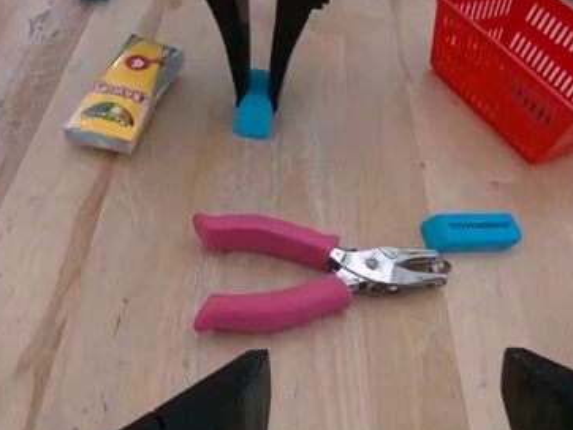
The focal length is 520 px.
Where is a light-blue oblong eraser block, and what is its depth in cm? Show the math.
Pixel: (455, 231)
Opposite edges: (421, 232), (519, 232)
Span in the image = 519 - 421 = 98 px
True span: about 5.9 cm
Depth = focal length * true span / span in the image = 520 * 5.9 / 98 = 31.3 cm
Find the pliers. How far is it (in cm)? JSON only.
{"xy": [388, 269], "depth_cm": 26.5}
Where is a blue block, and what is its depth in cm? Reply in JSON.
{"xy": [255, 114], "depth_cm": 31.8}
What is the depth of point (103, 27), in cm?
35.9
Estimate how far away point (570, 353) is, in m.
0.273
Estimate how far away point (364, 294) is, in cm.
26.9
